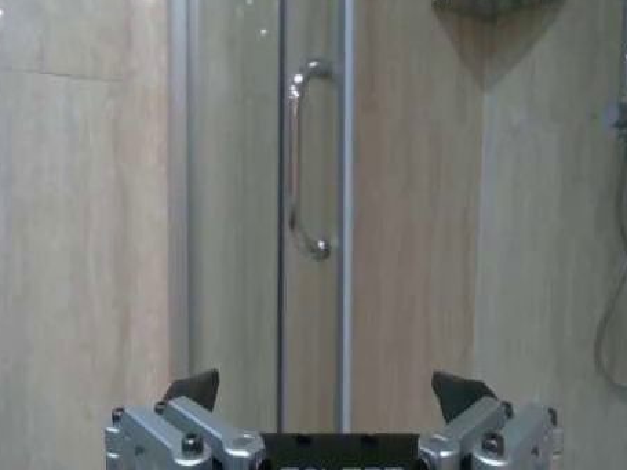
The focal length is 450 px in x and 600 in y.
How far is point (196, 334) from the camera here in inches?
33.39

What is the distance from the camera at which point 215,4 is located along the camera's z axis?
84.5cm

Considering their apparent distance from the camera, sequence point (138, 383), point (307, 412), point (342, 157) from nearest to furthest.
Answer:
point (342, 157) → point (138, 383) → point (307, 412)

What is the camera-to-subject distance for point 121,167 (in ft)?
2.59

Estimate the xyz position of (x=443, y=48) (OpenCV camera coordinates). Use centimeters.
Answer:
(33.6, -36.5, 118.6)

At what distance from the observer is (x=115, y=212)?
2.587 feet

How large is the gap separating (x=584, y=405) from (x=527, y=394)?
12.1 cm

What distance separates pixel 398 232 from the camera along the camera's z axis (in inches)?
45.08

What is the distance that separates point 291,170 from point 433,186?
0.79 m

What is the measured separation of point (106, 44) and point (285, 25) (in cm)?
43.2

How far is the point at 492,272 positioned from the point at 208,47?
2.860 ft

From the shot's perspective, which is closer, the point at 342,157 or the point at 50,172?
the point at 342,157

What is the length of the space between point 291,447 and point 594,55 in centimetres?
115.7

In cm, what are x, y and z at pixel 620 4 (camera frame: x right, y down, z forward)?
(66.5, -37.4, 99.1)

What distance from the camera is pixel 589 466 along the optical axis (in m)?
1.04

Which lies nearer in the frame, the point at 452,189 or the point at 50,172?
the point at 50,172

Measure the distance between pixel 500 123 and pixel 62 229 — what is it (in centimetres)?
107.3

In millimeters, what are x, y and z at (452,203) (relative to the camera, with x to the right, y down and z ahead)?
(377, -65, 1239)

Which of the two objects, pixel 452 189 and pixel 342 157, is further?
pixel 452 189

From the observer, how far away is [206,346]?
86.8 centimetres

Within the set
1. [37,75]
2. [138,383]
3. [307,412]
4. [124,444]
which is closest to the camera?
[124,444]

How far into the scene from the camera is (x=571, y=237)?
42.35 inches

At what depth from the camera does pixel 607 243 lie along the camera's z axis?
3.307 ft
